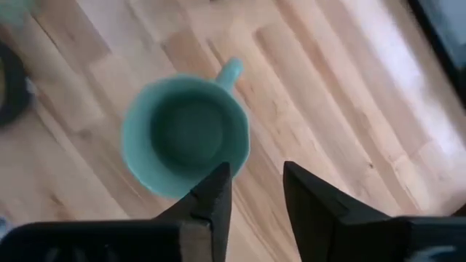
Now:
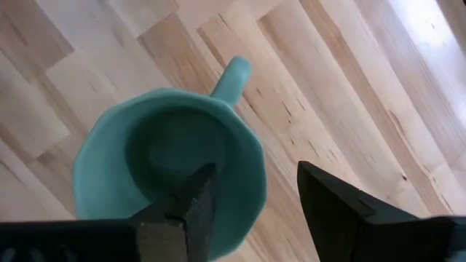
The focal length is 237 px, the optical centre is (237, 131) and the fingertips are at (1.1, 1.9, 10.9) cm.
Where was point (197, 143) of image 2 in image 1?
[202, 127]
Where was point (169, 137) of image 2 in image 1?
[180, 120]
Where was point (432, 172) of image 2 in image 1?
[395, 162]
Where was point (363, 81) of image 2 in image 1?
[337, 86]
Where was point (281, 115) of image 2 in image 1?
[270, 110]
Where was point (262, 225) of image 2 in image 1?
[252, 198]
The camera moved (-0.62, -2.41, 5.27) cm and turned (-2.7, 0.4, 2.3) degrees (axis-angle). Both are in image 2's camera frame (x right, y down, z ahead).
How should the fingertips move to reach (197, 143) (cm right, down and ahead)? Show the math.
Match in image 1: (202, 127)
Lens distortion: small
Without the rotation = (202, 127) rotated by (2.7, -0.4, -2.3) degrees = (200, 117)
Parallax in y = 117 - 143 = -26 px
Pixels from centre = 117 - 131 = -14 px
Depth = (focal length * move down - pixels from centre * move ahead) / parallax = (237 * (-2.41) - (-14) * 5.27) / (-26) = (-571.17 - (-73.78)) / (-26) = -497.39 / (-26) = 19.1 cm
Right of the camera = (x - centre x) * depth / focal length = (197 - 237) * 19.1 / 237 = -3.2 cm
Down from the camera = (y - centre y) * depth / focal length = (143 - 131) * 19.1 / 237 = 1.0 cm
Offset = (right, down, depth) - fingertips = (-3.2, 1.0, 19.1) - (1.1, 1.9, 10.9) = (-4.3, -0.9, 8.2) cm
Would the fingertips close on that exact spot? no
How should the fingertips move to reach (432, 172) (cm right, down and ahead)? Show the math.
Match in image 1: (395, 162)
Lens distortion: small
Without the rotation = (395, 162) rotated by (2.7, -0.4, -2.3) degrees = (393, 144)
Parallax in x = 393 - 432 = -39 px
Pixels from centre = 393 - 237 = 156 px
Depth = (focal length * move right - pixels from centre * move ahead) / parallax = (237 * (-0.62) - 156 * 5.27) / (-39) = (-146.94 - 822.12) / (-39) = -969.06 / (-39) = 24.8 cm
Right of the camera ≈ 20.7 cm
Down from the camera ≈ 4.4 cm
Offset = (right, down, depth) - fingertips = (20.7, 4.4, 24.8) - (1.1, 1.9, 10.9) = (19.6, 2.5, 13.9) cm
Would the fingertips close on that exact spot? no
